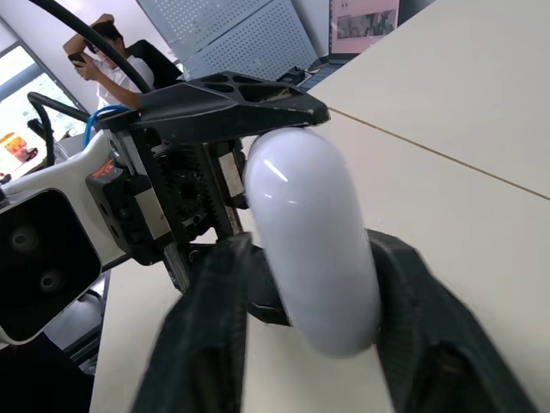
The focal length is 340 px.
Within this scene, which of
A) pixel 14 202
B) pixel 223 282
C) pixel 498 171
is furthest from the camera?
pixel 498 171

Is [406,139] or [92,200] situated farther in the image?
[406,139]

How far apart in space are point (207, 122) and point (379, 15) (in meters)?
0.93

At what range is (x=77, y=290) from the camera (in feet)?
0.45

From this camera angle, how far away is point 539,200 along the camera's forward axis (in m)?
0.22

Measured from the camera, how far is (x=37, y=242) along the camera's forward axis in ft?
0.42

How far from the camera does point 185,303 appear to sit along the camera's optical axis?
0.203 feet

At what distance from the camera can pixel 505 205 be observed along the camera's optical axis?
0.755 feet

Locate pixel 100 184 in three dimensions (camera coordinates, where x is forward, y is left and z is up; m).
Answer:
(0.129, 0.068, 0.009)

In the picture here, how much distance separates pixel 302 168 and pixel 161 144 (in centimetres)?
8.6

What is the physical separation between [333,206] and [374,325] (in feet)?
0.09

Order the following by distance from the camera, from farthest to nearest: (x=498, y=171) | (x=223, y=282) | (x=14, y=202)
(x=498, y=171)
(x=14, y=202)
(x=223, y=282)

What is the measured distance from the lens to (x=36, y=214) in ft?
0.42

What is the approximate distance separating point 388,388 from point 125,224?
110 millimetres

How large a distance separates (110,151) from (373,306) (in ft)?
0.43

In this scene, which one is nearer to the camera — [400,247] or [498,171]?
[400,247]

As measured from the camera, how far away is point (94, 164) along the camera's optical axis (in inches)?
5.80

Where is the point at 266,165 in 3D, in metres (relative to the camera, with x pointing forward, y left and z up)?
(0.067, 0.002, 0.009)

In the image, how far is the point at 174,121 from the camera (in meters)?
0.11

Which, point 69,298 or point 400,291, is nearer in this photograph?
point 400,291

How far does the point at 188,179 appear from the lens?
0.14 m

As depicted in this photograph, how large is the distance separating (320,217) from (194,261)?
0.09 metres

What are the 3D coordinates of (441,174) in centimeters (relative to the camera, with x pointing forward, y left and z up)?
(28.4, -14.1, 3.0)
